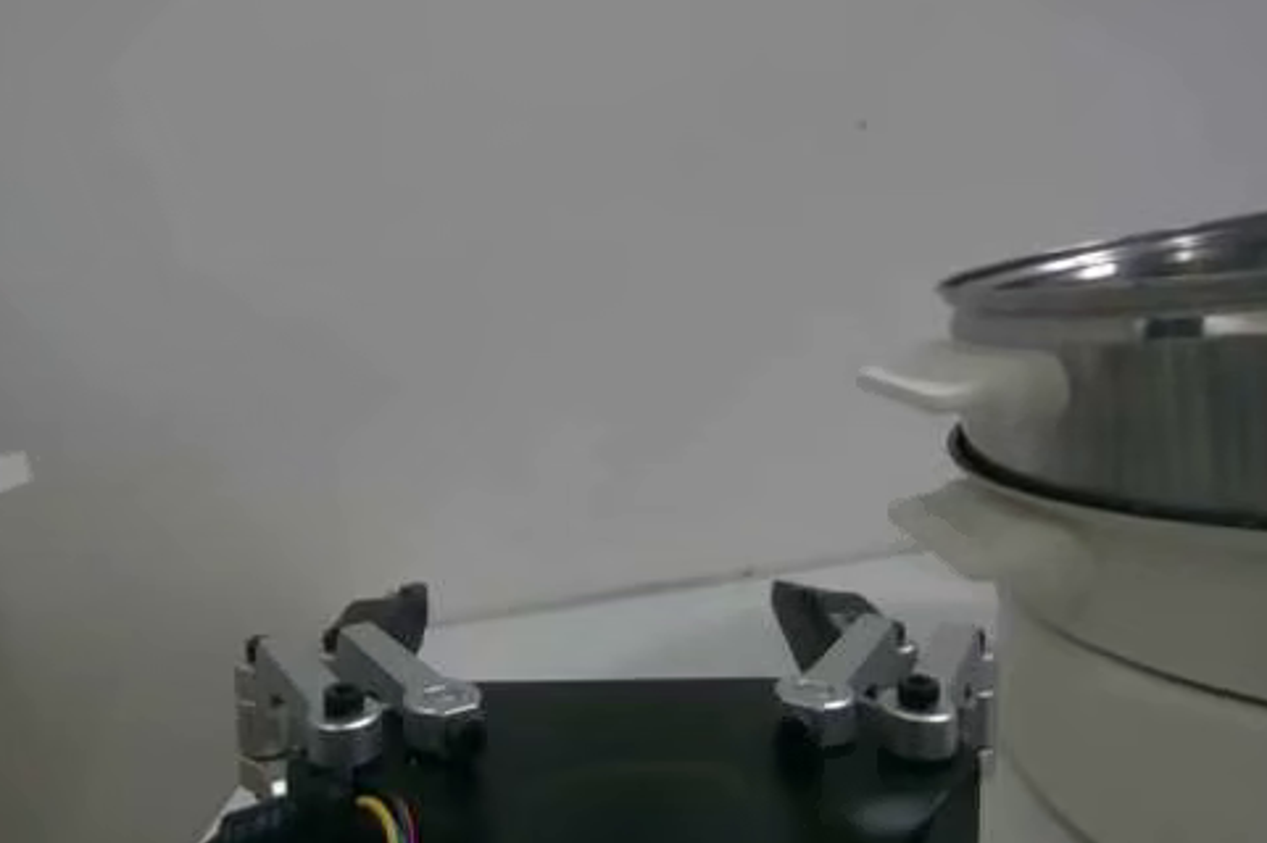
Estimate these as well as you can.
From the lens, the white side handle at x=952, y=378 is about 0.301 meters away.
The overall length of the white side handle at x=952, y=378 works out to 0.078 meters.
